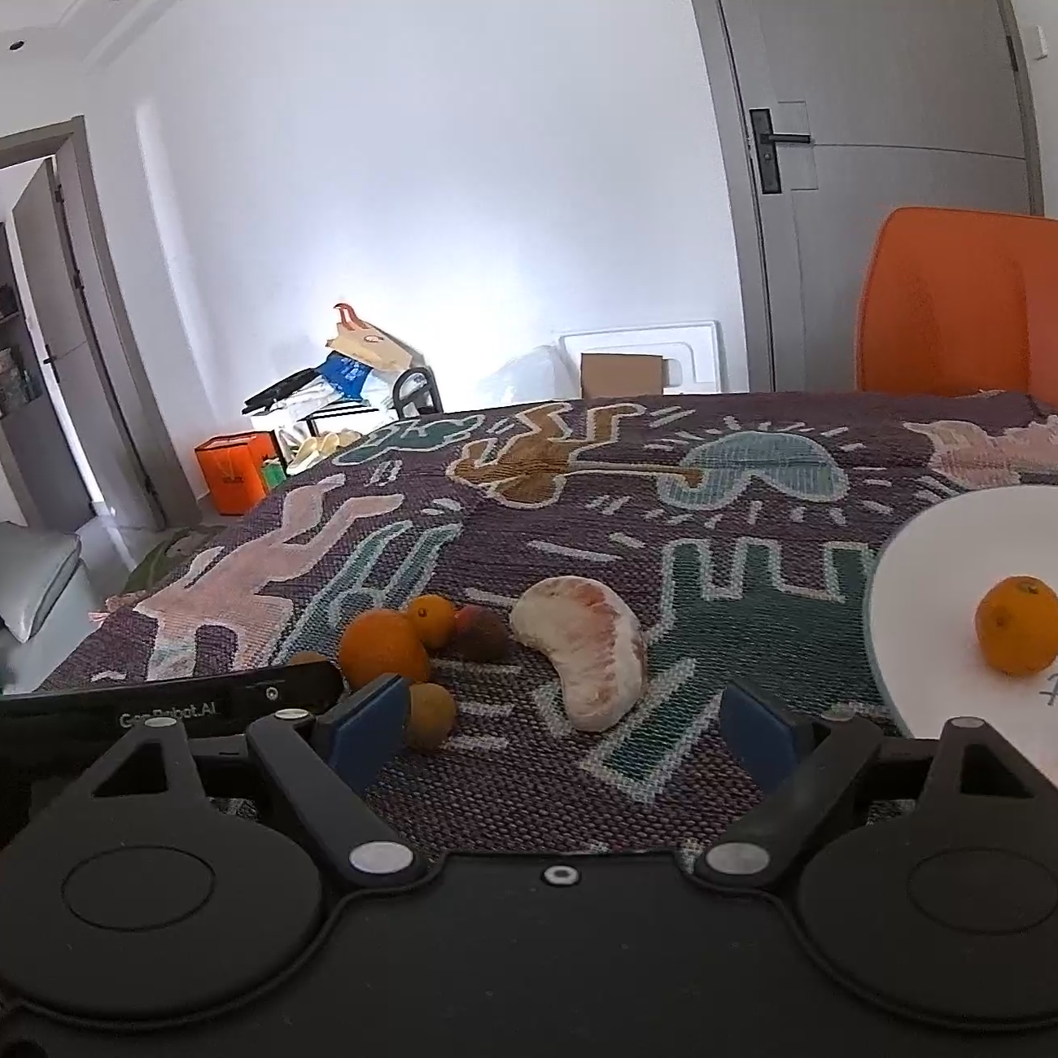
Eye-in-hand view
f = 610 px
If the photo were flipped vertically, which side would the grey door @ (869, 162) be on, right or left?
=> right
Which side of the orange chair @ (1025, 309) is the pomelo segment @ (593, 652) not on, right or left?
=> right
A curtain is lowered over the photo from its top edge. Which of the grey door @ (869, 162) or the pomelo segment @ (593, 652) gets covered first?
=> the grey door
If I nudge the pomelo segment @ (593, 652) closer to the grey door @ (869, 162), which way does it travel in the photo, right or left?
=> right
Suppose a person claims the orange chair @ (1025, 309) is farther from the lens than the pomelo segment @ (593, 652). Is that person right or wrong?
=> right
